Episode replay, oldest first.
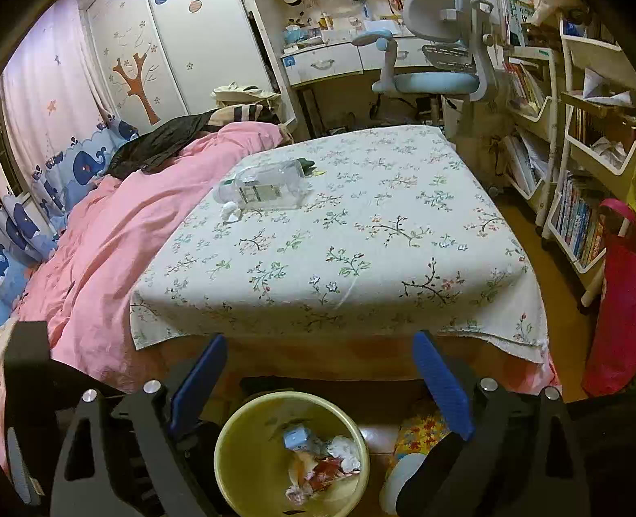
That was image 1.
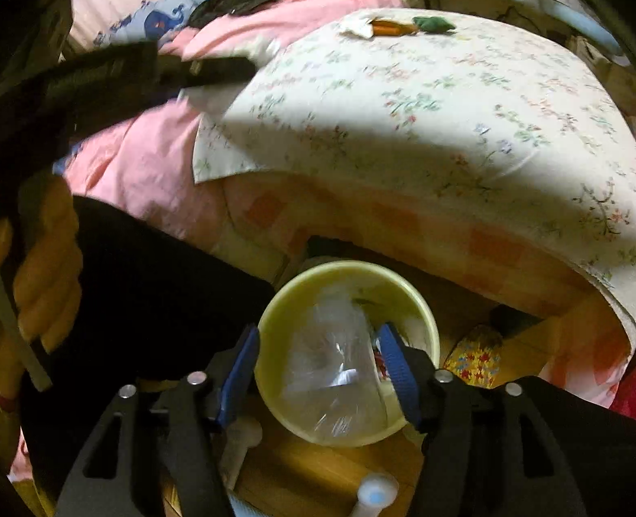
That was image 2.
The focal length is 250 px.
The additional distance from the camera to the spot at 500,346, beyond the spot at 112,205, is one hundred fifty-nine millimetres.
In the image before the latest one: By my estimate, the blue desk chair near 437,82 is five hundred seventy-four millimetres from the camera.
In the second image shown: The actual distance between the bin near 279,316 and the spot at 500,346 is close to four hundred nine millimetres.
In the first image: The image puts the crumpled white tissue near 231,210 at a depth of three hundred seventy millimetres.
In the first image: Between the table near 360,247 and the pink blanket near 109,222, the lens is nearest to the table.
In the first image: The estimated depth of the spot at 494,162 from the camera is eight hundred forty-eight millimetres.
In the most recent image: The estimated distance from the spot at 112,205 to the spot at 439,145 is three hundred nine millimetres.
